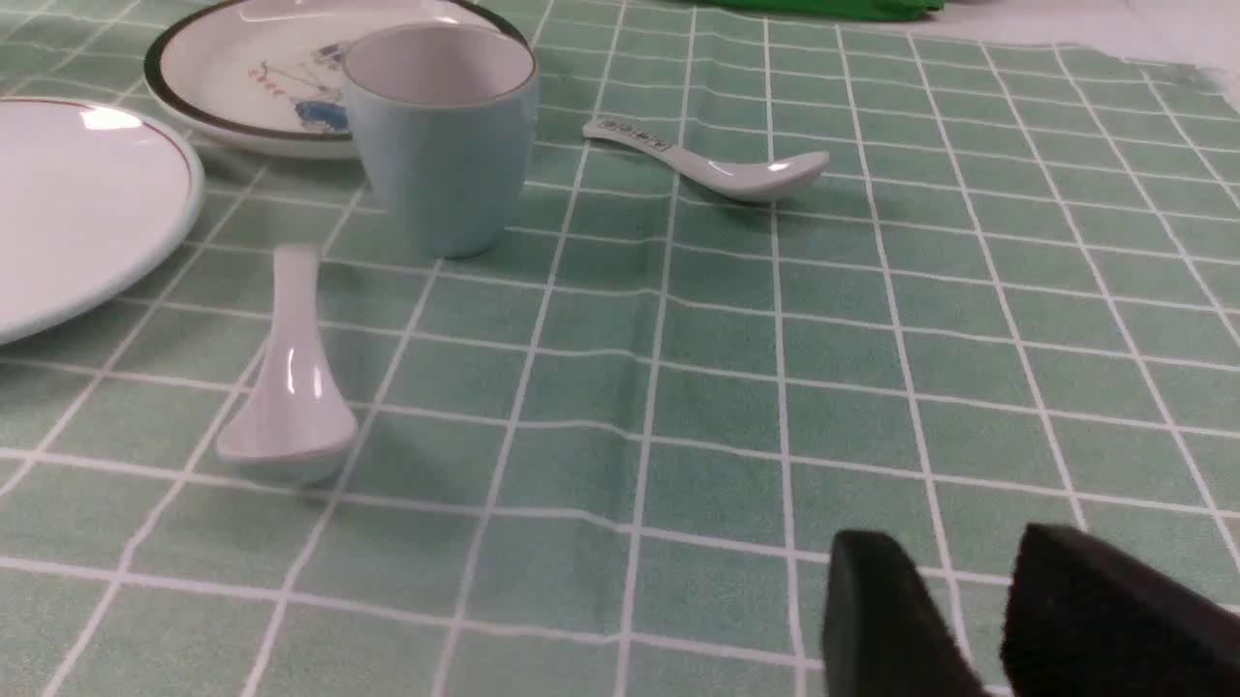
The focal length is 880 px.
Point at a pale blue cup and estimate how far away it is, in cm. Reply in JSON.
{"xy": [441, 78], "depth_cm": 36.4}
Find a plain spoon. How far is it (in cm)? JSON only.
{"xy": [742, 180], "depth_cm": 42.0}
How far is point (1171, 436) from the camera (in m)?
0.335
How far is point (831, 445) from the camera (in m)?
0.317
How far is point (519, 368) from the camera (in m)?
0.332
